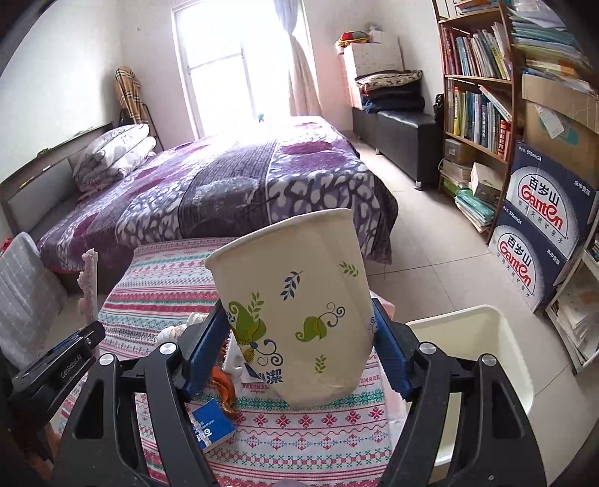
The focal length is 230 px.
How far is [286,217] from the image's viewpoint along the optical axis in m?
0.559

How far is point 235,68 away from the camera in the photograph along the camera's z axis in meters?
1.894

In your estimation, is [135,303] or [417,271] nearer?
[135,303]

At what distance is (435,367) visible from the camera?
60 millimetres

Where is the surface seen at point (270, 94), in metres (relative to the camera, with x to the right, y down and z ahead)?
(-0.312, -1.625, 2.108)

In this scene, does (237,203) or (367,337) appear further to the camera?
(237,203)

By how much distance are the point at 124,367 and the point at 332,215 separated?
4.23 inches

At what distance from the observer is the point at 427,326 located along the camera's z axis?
0.299 m

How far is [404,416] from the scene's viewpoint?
0.198 meters

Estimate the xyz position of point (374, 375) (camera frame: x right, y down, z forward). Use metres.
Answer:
(0.096, 0.167, 0.251)

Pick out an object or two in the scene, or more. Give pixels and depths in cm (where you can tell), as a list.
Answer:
- purple cover (224, 187): 59.3 cm
- bookshelf (479, 93)
- white plastic bin (480, 334): 29.8 cm
- cream paper cup (295, 311): 8.9 cm

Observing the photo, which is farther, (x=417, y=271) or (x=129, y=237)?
(x=417, y=271)

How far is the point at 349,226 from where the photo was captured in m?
0.100

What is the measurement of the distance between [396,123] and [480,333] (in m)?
1.267

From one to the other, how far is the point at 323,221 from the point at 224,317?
0.065 meters

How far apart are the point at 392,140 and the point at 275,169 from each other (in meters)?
1.059

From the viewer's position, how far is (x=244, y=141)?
107.3cm

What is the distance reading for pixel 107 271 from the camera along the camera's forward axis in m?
0.667
